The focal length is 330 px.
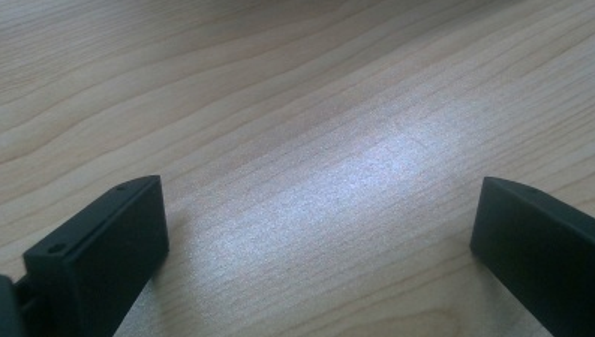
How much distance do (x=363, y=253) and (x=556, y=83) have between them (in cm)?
13.2

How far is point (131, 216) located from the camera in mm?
76

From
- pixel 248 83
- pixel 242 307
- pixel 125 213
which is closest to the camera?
pixel 125 213

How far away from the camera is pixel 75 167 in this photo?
13.6 cm

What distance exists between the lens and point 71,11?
18.4cm

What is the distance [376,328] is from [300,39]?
141 millimetres

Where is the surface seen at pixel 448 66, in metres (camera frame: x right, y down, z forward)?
(0.076, -0.051, 0.165)

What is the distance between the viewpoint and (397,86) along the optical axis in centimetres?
15.9

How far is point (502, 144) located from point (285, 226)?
0.102 meters

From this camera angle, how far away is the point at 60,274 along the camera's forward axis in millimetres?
56

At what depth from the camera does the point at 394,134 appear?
146 mm

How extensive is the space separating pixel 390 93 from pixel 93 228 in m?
0.134

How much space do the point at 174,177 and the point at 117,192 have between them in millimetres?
53

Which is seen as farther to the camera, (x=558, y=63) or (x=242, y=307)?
(x=558, y=63)

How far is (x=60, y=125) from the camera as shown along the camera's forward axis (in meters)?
0.146

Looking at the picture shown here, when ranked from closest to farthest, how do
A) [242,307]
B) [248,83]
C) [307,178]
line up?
[242,307], [307,178], [248,83]

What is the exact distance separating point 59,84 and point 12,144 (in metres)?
0.036

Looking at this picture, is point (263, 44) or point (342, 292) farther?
point (263, 44)

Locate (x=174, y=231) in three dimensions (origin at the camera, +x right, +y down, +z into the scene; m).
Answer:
(-0.047, 0.024, 0.123)

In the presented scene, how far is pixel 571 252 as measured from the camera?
0.064 meters

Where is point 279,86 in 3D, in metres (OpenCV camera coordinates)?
(-0.009, -0.040, 0.158)

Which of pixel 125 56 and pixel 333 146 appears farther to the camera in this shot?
pixel 125 56

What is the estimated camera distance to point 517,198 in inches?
2.99
